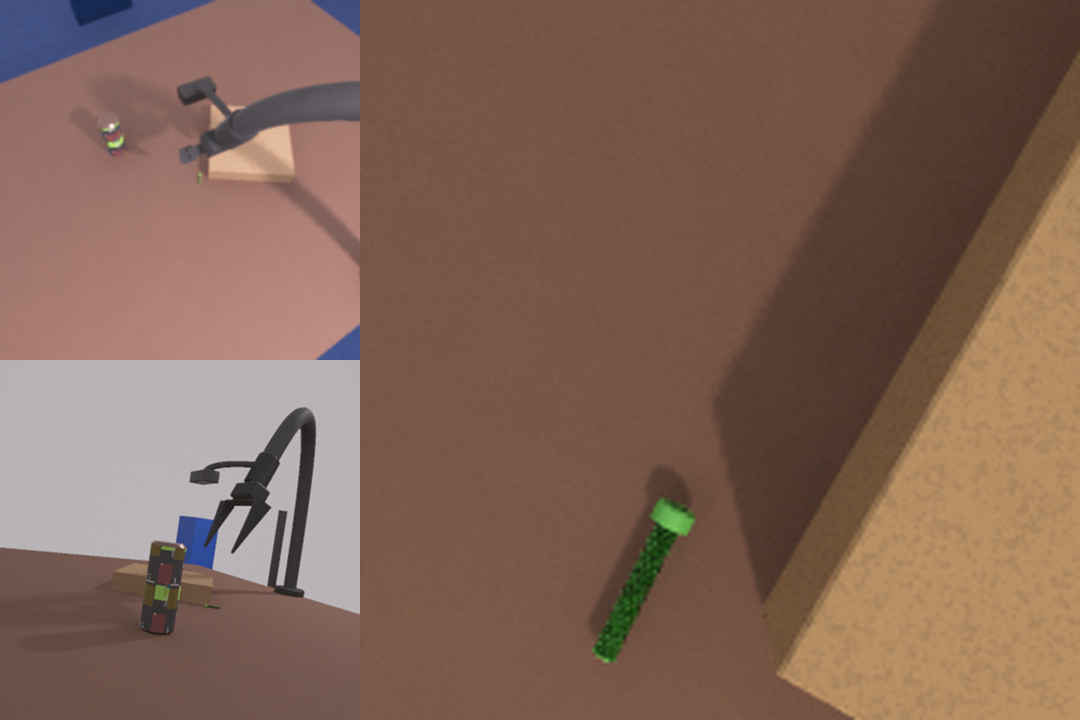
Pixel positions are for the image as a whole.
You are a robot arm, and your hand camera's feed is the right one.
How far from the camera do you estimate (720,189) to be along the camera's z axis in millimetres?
248

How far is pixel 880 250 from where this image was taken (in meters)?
0.249

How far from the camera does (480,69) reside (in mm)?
245

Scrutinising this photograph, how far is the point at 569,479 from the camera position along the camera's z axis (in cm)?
25.1

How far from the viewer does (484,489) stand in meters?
0.251

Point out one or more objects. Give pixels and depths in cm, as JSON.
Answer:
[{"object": "bolt", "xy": [644, 574], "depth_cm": 24.6}]
